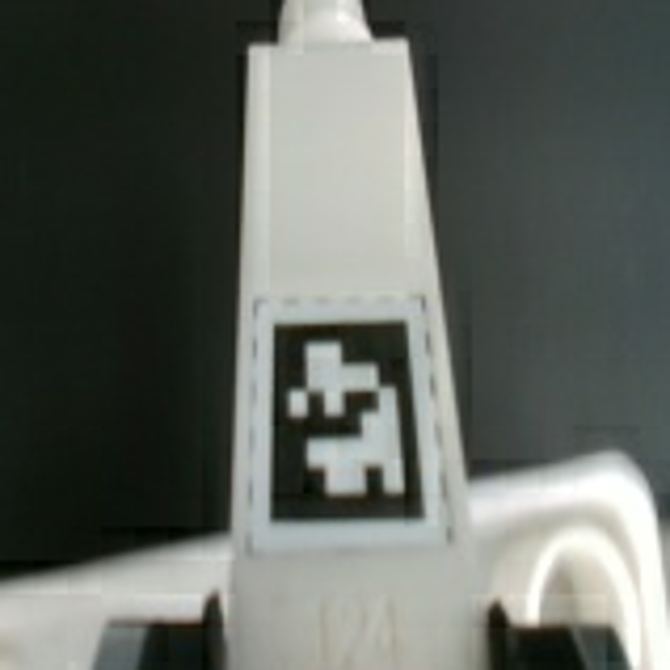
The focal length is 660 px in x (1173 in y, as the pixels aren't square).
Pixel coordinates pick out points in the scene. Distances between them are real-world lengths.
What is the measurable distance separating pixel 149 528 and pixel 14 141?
83mm

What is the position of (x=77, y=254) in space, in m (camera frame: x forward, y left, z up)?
(0.208, 0.081, 0.014)

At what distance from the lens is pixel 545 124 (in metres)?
0.24

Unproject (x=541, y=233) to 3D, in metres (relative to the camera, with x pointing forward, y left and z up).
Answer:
(0.236, -0.072, 0.020)

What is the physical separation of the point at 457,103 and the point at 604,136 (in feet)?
0.18

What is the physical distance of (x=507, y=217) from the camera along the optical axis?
0.23 m

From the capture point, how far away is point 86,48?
0.718ft

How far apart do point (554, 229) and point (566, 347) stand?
2.4 centimetres

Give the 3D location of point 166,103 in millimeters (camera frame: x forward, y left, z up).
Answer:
(221, 57, 44)

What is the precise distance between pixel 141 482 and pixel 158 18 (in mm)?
89

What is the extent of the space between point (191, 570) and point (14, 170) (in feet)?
0.30

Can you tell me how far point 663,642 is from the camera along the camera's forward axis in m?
0.22

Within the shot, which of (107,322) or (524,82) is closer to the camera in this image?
(107,322)

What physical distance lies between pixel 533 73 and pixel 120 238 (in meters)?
0.15

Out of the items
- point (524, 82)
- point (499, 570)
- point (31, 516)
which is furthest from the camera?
point (524, 82)

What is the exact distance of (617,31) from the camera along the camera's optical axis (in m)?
0.26

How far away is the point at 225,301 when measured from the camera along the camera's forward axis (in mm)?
214

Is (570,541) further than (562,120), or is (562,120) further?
(562,120)

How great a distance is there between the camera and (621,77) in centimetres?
25.2

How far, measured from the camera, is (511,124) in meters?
0.24

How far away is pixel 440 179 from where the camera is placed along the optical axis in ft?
0.77

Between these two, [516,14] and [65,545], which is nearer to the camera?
[65,545]

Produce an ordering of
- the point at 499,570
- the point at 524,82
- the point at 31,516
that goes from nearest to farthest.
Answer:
1. the point at 31,516
2. the point at 499,570
3. the point at 524,82
